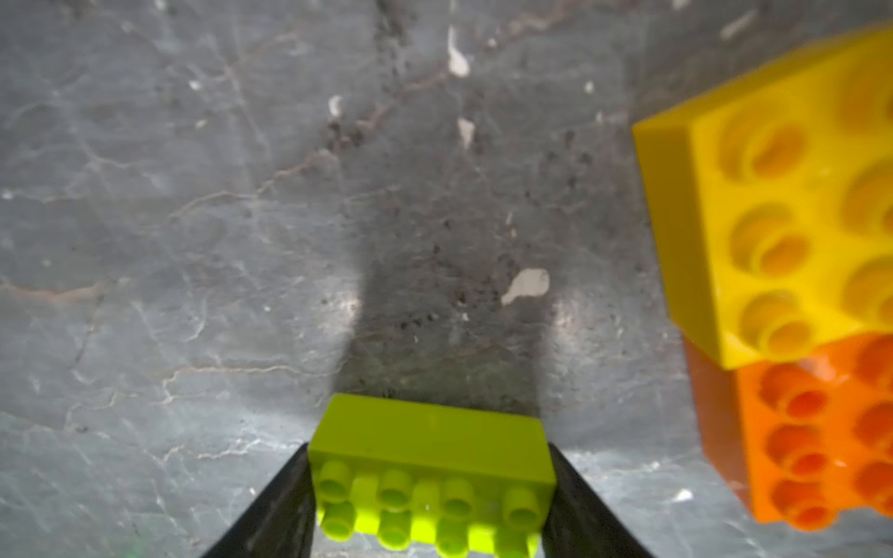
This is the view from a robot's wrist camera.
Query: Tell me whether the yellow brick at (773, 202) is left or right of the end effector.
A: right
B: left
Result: A
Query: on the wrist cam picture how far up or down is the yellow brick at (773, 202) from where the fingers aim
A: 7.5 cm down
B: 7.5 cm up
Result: B
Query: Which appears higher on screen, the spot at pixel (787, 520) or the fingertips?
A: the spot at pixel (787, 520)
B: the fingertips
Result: B
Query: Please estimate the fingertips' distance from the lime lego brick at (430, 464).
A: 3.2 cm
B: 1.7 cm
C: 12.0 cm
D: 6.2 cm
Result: B
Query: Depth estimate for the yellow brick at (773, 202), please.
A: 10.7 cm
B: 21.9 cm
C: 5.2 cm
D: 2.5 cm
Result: C
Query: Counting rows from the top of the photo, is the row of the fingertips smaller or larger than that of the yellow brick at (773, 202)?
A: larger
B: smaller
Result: A
